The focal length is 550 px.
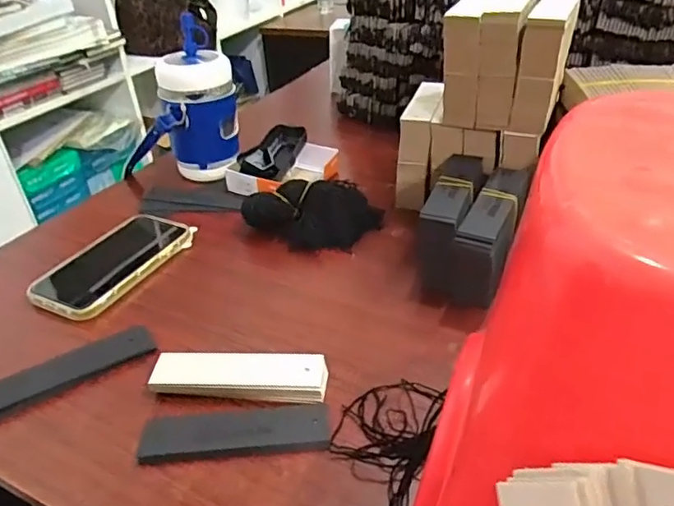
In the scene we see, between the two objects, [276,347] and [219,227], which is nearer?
[276,347]

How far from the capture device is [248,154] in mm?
686

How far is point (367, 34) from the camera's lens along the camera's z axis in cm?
79.4

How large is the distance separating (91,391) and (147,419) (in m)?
0.064

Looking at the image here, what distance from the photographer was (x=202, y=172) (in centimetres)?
71.0

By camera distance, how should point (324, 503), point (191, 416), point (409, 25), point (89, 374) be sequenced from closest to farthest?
point (324, 503), point (191, 416), point (89, 374), point (409, 25)

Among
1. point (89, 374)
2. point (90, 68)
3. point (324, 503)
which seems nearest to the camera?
point (324, 503)

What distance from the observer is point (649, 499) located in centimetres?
13.7

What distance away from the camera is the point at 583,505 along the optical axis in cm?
14.5

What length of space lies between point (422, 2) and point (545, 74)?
291mm

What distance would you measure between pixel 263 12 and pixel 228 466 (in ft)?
7.647

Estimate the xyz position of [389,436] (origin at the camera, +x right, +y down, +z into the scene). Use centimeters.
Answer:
(3.5, 12.4, 37.5)

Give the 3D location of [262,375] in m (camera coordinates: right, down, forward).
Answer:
(-0.054, 0.090, 0.405)

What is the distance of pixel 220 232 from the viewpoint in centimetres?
59.9

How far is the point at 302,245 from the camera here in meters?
0.573

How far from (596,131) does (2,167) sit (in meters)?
1.409

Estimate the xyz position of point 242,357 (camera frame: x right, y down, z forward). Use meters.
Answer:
(-0.072, 0.079, 0.420)

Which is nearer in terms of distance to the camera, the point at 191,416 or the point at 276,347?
the point at 191,416

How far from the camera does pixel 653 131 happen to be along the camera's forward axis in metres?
0.248

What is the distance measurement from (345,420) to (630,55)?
55.3cm

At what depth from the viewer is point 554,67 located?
49.7 centimetres

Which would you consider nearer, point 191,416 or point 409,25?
point 191,416

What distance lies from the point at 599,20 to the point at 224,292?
53.2cm
